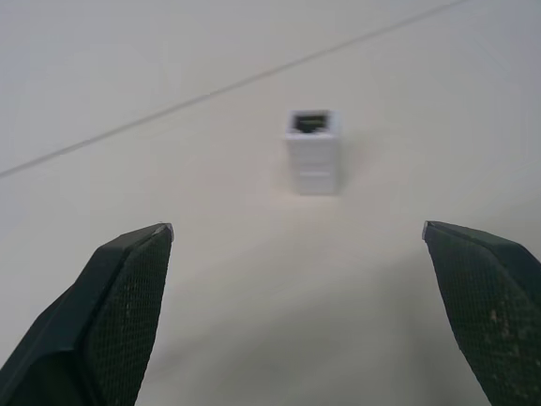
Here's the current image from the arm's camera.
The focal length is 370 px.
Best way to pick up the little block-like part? Center the open fingers over it and close gently on two opposite flat sides.
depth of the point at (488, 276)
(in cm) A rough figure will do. 7
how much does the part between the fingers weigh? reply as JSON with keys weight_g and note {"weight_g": null, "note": "can't tell weight from a photo"}
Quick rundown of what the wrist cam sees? A small item sits alone on a pale, plain surface with a thin dark line running diagonally across the back. Two dark gripper fingers with textured inner faces come in from the lower left and right. The image is a bit blurry and the surface is otherwise clear.
